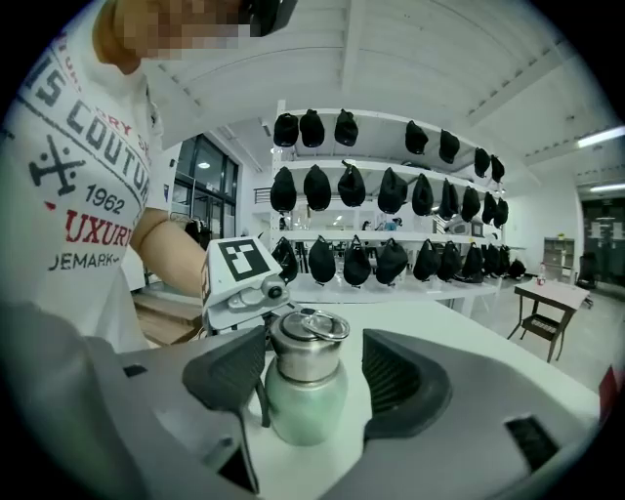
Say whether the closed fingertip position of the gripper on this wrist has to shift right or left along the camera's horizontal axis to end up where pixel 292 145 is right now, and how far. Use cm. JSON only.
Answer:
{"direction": "left", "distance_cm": 11.3}

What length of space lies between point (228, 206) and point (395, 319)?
6.12m

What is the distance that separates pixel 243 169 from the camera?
5.05 meters

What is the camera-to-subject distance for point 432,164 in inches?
45.87

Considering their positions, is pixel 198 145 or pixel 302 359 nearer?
pixel 302 359

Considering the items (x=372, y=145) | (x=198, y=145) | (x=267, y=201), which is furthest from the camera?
(x=267, y=201)

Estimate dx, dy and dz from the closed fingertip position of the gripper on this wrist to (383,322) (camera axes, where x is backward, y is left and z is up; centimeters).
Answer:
(-23.4, -19.0, -12.2)

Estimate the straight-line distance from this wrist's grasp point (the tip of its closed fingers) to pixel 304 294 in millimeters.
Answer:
760

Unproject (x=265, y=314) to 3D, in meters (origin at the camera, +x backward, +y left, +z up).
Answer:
(-0.157, 0.054, -0.068)

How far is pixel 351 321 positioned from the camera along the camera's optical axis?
1.176 ft

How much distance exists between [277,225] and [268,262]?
672mm

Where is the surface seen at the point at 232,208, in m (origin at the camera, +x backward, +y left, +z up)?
(-5.295, 3.145, 1.849)

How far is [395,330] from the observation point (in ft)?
0.98

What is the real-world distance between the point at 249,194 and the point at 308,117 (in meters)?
5.75

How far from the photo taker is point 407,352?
2.52 inches

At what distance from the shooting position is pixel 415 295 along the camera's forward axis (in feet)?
2.63

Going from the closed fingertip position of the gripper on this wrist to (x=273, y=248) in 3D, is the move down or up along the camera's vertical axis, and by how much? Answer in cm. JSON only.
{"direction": "up", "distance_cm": 9.0}

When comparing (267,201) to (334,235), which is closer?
(334,235)

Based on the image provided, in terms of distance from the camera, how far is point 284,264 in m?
0.79

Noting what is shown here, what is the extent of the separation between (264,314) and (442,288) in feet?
4.03

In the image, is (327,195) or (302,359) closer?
(302,359)

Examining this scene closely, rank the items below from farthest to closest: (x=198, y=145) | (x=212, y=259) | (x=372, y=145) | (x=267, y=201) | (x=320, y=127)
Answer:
(x=267, y=201)
(x=198, y=145)
(x=372, y=145)
(x=320, y=127)
(x=212, y=259)

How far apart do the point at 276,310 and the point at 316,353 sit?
9.9cm

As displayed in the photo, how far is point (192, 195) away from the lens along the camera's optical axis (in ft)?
10.49

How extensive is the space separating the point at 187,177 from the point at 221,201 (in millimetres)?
1705

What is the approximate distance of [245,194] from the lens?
5.36 m

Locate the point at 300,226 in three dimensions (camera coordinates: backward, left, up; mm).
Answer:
(-832, 69, 166)
